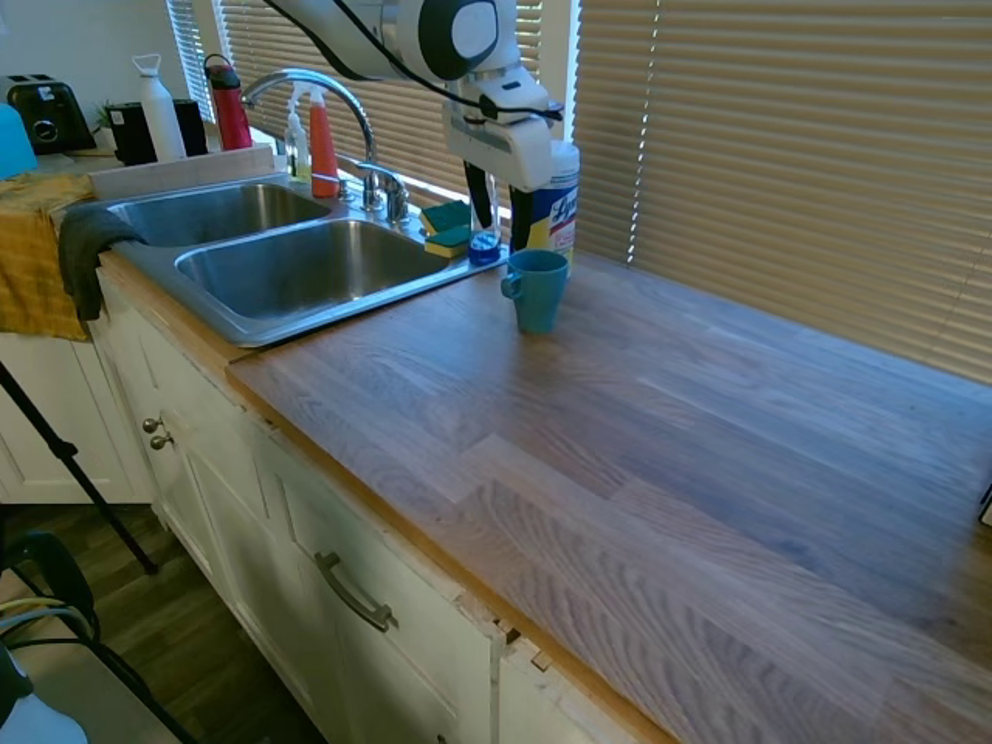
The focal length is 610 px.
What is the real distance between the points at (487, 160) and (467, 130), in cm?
5.2
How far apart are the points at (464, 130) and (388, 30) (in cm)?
20.0
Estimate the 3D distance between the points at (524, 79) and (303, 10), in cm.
23.3
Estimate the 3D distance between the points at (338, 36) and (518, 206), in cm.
26.4
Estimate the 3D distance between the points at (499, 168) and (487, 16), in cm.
16.8
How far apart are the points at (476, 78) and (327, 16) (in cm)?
15.9
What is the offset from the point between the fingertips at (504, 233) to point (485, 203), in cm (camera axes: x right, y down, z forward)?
-2.5, -4.2, 0.8
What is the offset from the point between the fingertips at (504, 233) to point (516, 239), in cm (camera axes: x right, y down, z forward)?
1.5, 1.9, -4.7
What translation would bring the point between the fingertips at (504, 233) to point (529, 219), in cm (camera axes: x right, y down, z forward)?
3.0, -0.4, -5.8
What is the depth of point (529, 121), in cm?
65.5
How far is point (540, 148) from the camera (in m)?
0.665
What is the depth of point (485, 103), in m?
0.652
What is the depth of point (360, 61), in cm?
61.2
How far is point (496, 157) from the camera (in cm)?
71.3
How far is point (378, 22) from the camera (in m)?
0.569
